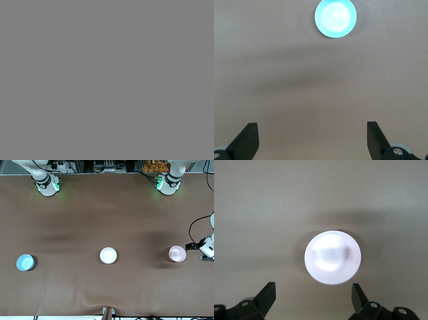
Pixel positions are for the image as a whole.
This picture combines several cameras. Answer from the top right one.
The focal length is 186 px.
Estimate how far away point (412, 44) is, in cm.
57.4
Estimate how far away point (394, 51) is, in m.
0.583
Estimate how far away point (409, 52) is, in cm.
58.0
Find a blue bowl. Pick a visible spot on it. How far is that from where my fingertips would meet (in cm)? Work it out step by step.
Where the fingertips would meet: pixel (312, 124), depth ≈ 16.4 cm
Blue bowl: pixel (335, 17), depth ≈ 57.0 cm
Ahead = object depth − fingertip depth = 57.0 − 16.4 = 40.6 cm
Right of the fingertips ≈ 4.3 cm
Down from the fingertips ≈ -18.5 cm
Straight-line distance = √(ahead² + right² + down²) = √(40.6² + 4.3² + (-18.5)²) = 44.8 cm
